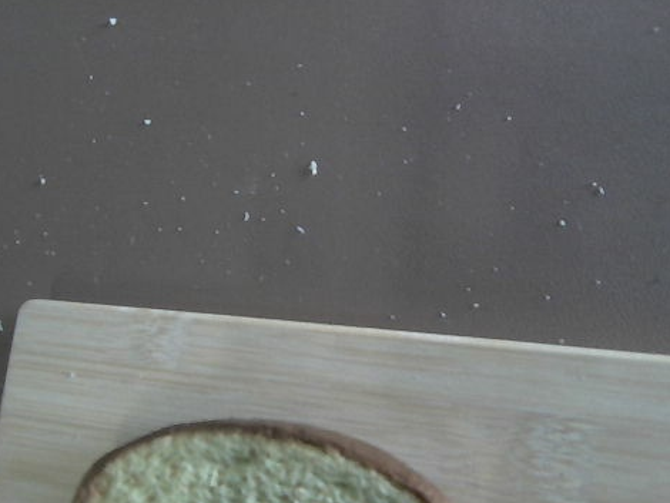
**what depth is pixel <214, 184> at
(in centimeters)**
21.7 cm

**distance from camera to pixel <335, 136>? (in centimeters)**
20.9 cm

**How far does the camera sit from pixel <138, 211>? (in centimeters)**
22.2 cm

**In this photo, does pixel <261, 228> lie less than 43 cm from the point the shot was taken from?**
yes

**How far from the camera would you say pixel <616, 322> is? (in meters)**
0.178 m

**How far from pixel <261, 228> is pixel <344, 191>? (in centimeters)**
2.9 cm

